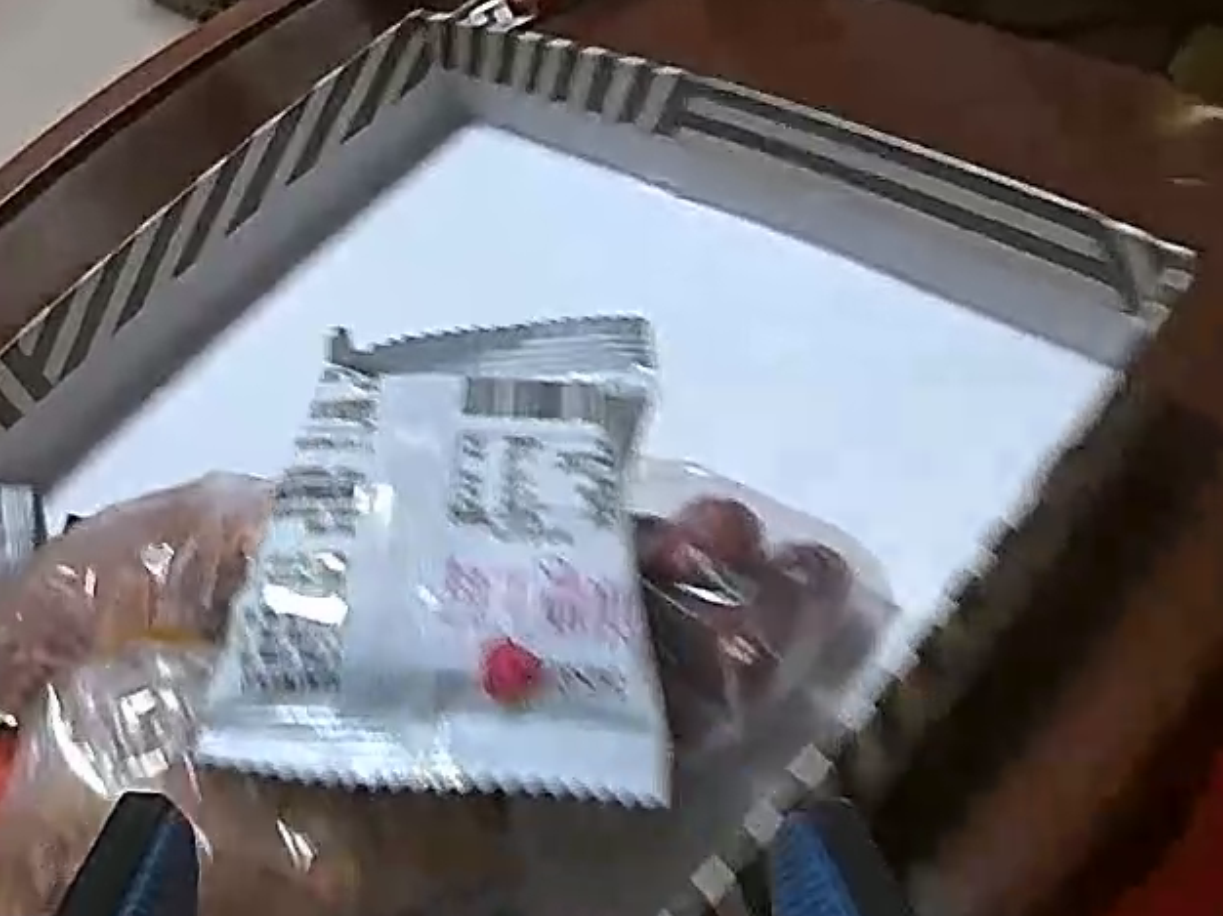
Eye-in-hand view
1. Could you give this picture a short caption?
Wrapped items in a striped tray
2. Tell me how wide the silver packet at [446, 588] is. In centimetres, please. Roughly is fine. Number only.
5
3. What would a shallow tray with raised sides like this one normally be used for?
It is normally used for holding or carrying small items together.
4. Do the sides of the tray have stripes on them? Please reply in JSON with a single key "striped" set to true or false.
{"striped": true}
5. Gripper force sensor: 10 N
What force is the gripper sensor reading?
10 N
